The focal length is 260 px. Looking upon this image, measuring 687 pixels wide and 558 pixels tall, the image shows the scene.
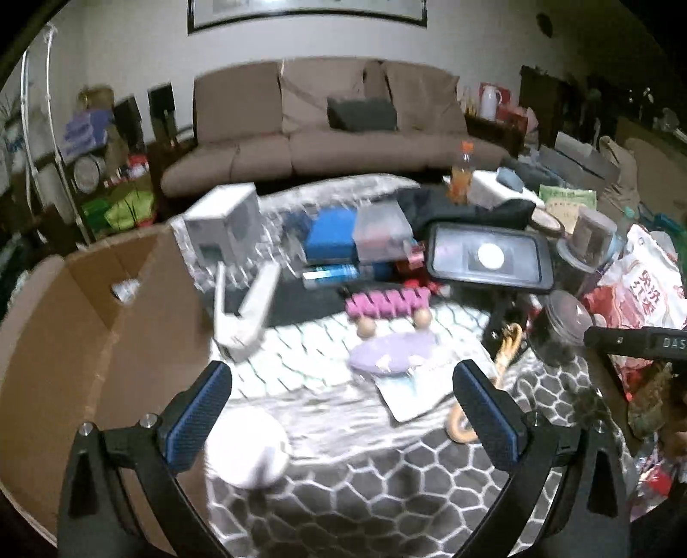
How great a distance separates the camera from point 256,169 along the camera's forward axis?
1.00m

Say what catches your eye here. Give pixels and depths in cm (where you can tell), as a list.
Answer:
- white box (223, 223): 35.0 cm
- open cardboard box (77, 326)
- lilac pouch (391, 354): 27.2 cm
- white oval case (247, 447): 19.5 cm
- sofa (326, 129): 128.5 cm

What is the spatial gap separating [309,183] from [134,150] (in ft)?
4.03

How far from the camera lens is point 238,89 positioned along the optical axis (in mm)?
1178

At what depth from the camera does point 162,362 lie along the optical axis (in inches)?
6.99

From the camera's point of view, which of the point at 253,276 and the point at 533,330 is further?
the point at 253,276

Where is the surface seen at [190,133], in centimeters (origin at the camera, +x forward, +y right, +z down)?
(127.4, -96.1, -98.0)

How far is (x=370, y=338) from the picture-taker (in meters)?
0.31

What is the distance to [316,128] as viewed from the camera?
1310 millimetres

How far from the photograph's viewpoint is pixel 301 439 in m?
0.22

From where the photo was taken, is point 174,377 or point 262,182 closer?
point 174,377

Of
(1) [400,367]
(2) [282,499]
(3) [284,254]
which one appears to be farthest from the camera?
(3) [284,254]

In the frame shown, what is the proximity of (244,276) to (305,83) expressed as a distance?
1401mm

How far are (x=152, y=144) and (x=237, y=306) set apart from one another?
1.11m

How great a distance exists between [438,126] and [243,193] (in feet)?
5.20

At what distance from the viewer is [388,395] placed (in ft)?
0.81

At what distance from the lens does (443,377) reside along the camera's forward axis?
247 mm

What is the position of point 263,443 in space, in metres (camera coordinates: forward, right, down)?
(0.200, -0.070, 0.138)
